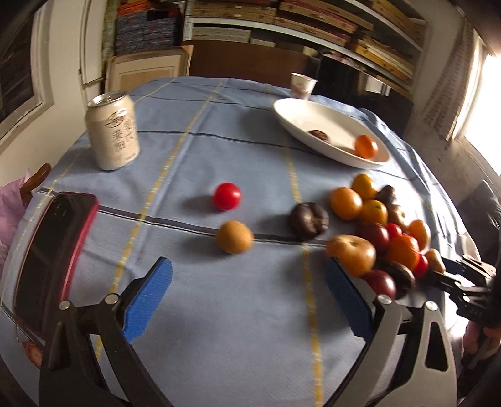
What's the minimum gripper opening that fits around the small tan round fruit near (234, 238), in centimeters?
2.8 cm
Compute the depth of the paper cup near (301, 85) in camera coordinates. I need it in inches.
17.8 in
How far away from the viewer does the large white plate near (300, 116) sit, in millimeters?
384 mm
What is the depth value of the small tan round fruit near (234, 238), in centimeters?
14.7 cm
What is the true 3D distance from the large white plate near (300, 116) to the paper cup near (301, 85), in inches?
6.4 in
